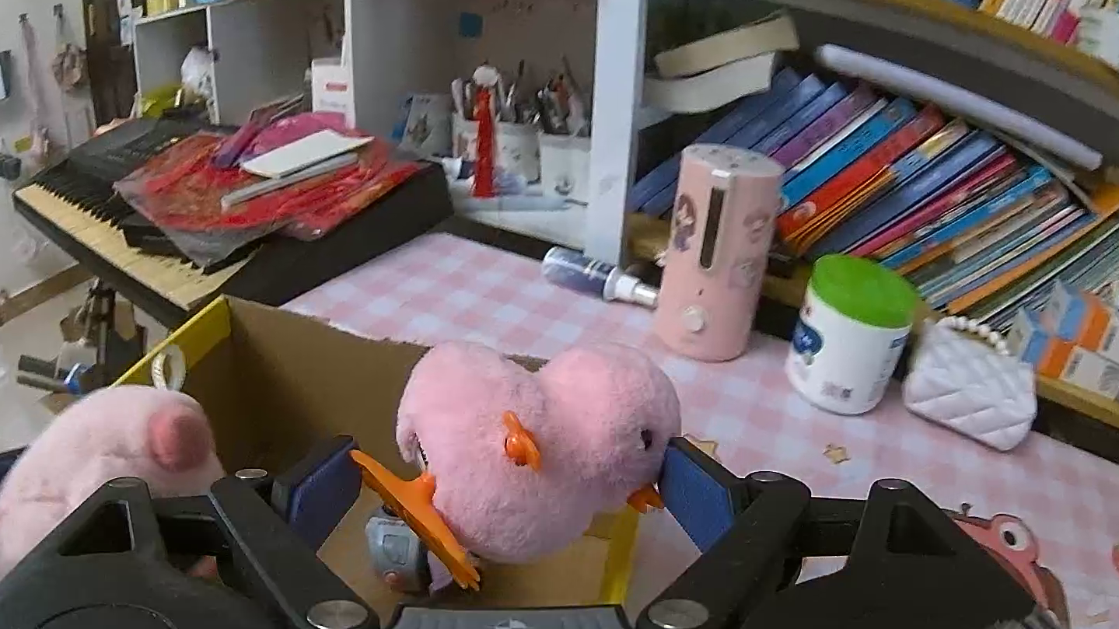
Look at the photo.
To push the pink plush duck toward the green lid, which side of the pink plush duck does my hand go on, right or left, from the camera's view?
Left.
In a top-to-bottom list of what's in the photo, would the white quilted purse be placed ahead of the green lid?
No.
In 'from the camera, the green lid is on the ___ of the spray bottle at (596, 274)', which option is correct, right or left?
Right.
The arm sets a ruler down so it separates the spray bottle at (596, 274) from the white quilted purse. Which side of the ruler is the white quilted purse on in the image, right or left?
Right.
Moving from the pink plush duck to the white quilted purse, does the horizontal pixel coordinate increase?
Yes.
